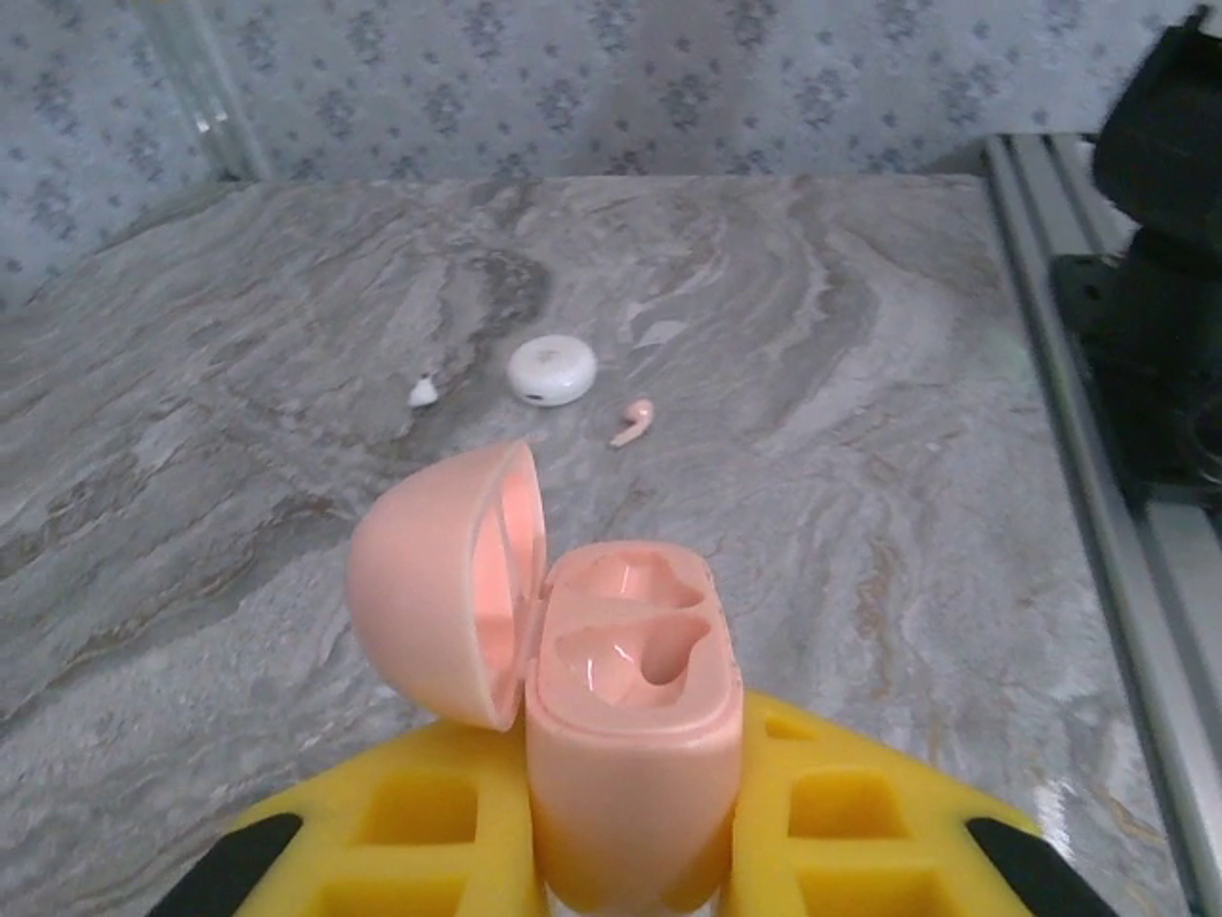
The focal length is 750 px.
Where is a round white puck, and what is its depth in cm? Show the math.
Location: (552, 369)
Edges: (506, 371), (596, 371)
Size in pixels = 596 - 506 = 90 px
True size ≈ 4.9 cm
Distance from the camera = focal length * true size / size in pixels = 750 * 4.9 / 90 = 40.8 cm
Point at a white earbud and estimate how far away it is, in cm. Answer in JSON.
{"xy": [422, 392], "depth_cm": 41.2}
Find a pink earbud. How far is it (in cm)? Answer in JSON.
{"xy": [632, 421], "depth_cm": 38.8}
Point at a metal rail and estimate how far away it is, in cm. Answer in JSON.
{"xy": [1096, 476], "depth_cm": 33.3}
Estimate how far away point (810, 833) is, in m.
0.07
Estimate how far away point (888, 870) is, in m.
0.06
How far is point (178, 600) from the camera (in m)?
0.34
